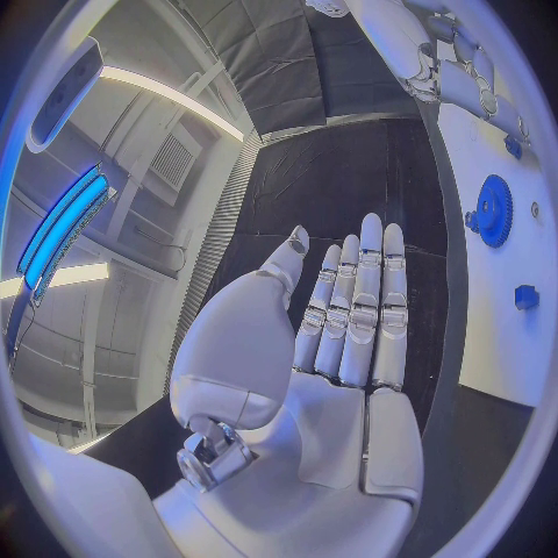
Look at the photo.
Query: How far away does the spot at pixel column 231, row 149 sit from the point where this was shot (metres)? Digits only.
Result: 1.71
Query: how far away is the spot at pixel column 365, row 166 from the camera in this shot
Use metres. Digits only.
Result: 0.71
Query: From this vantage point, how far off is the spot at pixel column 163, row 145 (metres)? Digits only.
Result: 1.48
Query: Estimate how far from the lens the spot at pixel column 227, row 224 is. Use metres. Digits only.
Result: 1.36
